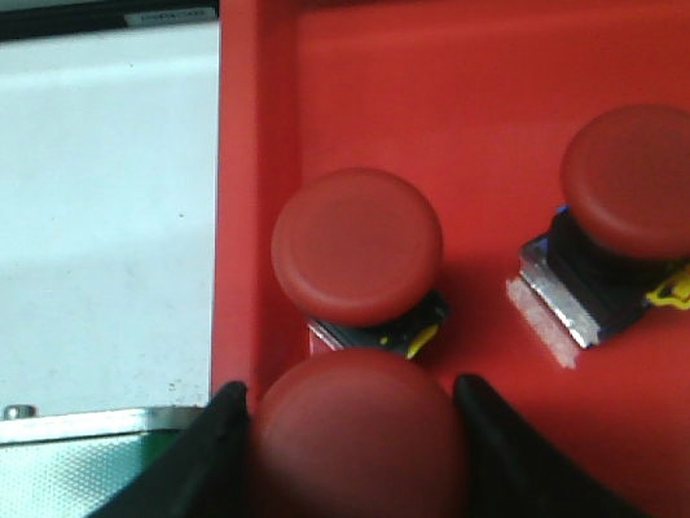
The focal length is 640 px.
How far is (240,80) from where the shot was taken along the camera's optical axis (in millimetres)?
219

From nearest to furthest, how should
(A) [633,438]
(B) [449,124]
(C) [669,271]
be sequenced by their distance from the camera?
(C) [669,271], (A) [633,438], (B) [449,124]

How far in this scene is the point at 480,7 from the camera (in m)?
0.257

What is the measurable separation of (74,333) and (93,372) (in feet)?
0.054

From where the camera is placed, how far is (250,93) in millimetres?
216

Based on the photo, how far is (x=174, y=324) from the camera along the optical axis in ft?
0.724

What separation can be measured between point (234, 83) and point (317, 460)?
6.16 inches

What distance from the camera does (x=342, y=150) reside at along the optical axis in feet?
0.782

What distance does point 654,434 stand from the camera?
0.628 feet

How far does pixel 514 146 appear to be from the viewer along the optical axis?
0.761ft

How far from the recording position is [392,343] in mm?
167

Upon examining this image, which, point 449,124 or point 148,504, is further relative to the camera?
point 449,124

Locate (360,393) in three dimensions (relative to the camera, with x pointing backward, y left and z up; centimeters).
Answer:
(-10.0, -0.2, -2.1)

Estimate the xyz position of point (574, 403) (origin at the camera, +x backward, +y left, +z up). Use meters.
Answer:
(-0.196, -0.070, -0.044)

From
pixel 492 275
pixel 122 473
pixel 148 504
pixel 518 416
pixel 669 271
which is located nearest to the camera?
pixel 148 504

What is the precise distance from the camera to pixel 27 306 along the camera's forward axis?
0.228m

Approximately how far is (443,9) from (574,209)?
14.6 centimetres

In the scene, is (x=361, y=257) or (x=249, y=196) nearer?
(x=361, y=257)

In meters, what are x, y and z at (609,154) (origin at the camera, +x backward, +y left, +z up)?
(-0.145, -0.060, 0.024)

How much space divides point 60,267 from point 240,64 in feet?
0.321

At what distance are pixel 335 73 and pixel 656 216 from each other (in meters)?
0.149

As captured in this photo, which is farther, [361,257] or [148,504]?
[361,257]

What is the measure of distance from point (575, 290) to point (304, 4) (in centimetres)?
15.9
